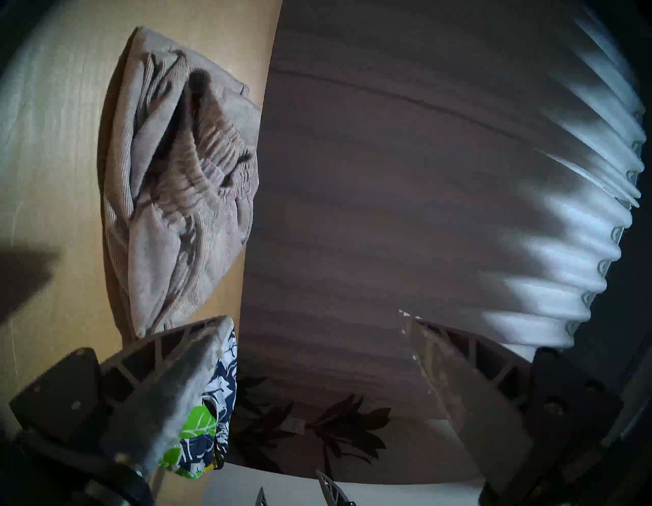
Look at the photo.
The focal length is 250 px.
Depth estimate for the spot at column 175, row 126, please. In metres, please. Format: JSON -> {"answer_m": 0.168}
How much is the distance from the spot at column 271, row 122 to the spot at column 248, row 414 in metres? Format: JSON -> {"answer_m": 1.493}
Depth order question: does the spot at column 257, row 110 come after the spot at column 248, row 414 going away from the camera? Format: JSON -> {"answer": false}
